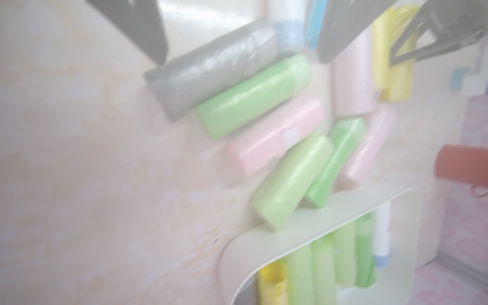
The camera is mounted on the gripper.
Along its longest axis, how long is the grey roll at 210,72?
around 143 millimetres
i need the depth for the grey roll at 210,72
around 173 millimetres
